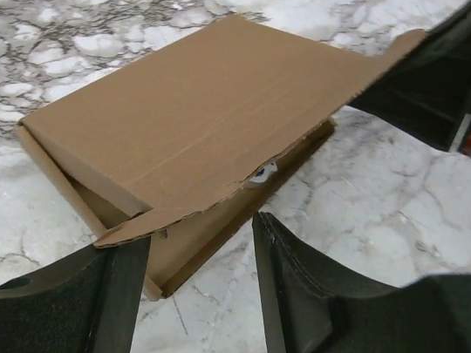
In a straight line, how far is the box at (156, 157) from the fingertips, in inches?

1.7 in.

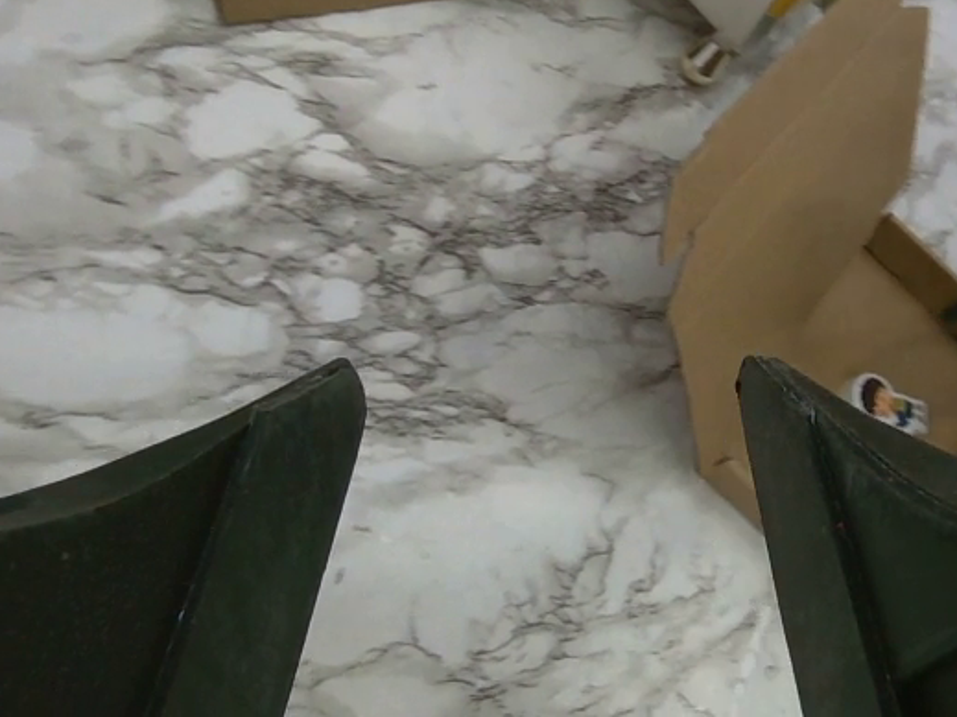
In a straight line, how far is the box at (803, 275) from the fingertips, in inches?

9.2 in.

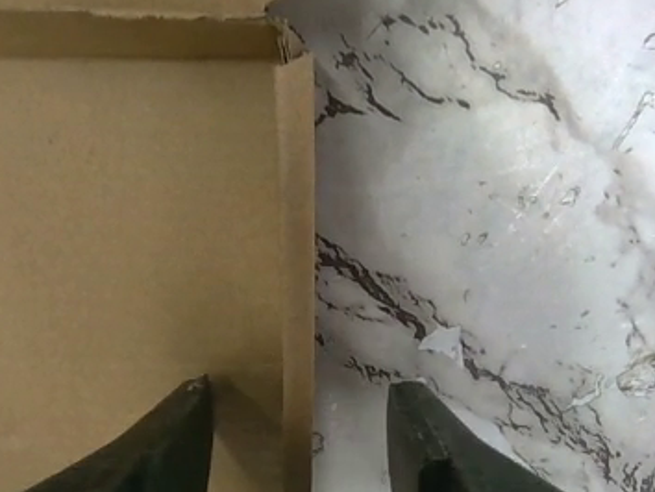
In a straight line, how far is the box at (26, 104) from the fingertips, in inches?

3.0 in.

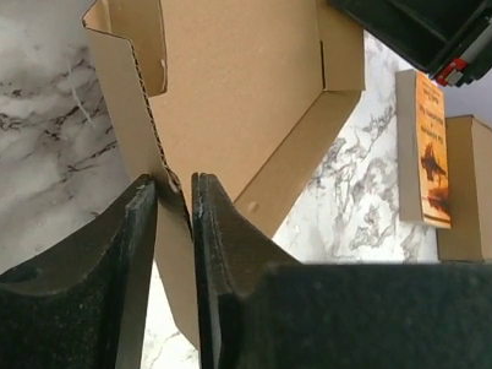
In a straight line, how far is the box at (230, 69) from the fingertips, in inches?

4.3 in.

